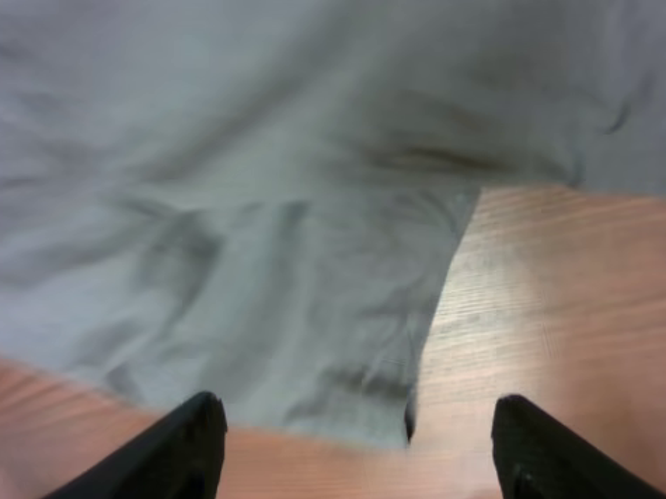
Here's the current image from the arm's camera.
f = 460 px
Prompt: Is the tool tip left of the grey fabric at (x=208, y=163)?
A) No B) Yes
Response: A) No

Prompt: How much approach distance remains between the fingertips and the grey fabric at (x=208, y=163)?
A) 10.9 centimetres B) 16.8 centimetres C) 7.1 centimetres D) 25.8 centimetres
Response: B) 16.8 centimetres

